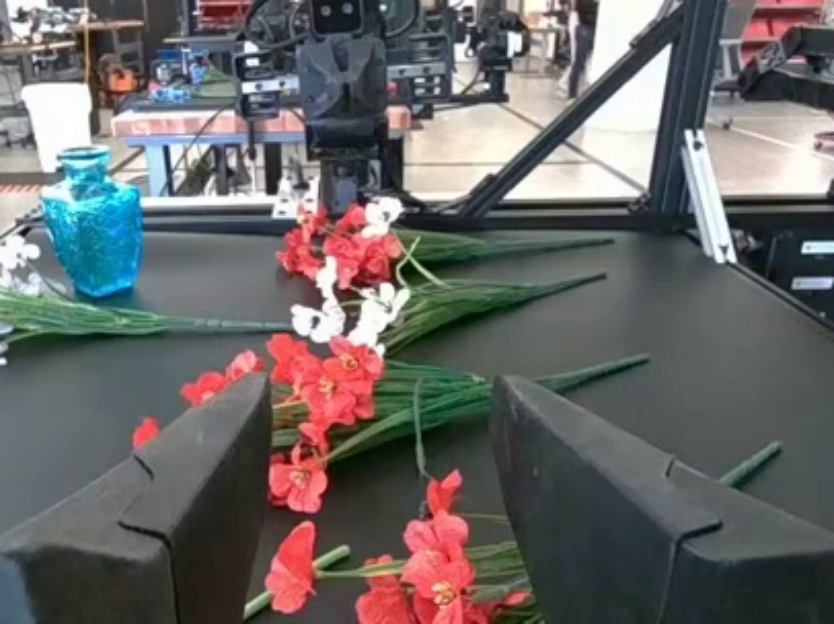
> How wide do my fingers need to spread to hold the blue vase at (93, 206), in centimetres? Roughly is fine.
About 8 centimetres
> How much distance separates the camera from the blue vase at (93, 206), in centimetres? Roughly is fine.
About 56 centimetres
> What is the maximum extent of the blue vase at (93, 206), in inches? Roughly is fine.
About 5 inches
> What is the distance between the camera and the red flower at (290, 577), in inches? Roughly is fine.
About 10 inches
